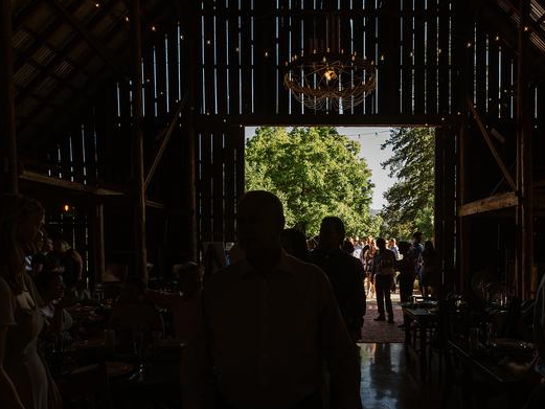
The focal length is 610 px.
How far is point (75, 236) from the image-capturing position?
15.7 meters

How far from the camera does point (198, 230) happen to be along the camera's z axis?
1516 cm

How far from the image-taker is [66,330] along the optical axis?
19.3ft

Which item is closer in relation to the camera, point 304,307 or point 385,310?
point 304,307

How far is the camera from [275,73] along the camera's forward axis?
14.9m

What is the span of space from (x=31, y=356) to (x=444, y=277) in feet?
43.1

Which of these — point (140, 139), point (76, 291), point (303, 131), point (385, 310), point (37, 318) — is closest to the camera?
point (37, 318)

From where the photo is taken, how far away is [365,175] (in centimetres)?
3011

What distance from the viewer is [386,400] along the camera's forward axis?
6.77 meters

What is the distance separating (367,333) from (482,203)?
3.60m

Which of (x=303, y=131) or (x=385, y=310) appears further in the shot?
(x=303, y=131)

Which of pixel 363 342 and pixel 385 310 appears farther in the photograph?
pixel 385 310

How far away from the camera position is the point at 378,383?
7511 millimetres

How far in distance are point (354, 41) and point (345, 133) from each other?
16.0 metres

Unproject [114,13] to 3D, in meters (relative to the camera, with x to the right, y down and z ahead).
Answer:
(-3.50, -4.28, 13.85)

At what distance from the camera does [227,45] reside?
1490 cm

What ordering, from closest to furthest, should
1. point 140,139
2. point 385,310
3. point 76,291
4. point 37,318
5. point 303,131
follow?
point 37,318
point 76,291
point 140,139
point 385,310
point 303,131

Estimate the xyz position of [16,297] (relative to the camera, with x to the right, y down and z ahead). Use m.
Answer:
(-1.03, 0.37, 2.62)

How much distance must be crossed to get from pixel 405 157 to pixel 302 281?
30882mm

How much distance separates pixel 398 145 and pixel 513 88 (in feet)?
66.1

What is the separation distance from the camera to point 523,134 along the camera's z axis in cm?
1029

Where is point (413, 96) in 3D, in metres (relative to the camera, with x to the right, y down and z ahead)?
(3.46, -2.64, 14.62)

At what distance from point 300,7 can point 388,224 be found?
66.1 ft
